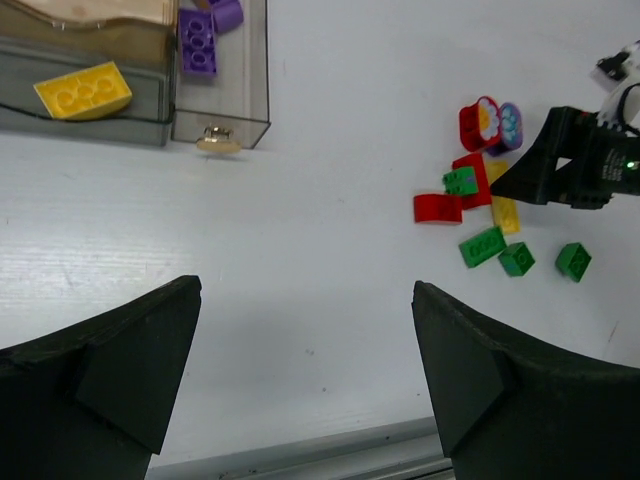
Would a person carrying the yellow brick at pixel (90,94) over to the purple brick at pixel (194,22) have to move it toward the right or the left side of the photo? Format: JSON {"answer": "right"}
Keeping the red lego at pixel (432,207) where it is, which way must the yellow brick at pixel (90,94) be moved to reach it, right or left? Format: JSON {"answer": "right"}
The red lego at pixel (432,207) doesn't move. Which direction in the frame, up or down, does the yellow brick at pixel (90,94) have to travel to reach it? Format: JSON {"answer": "down"}
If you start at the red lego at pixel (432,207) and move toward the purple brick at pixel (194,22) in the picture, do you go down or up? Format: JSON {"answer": "up"}
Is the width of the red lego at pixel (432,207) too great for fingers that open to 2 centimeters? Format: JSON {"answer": true}
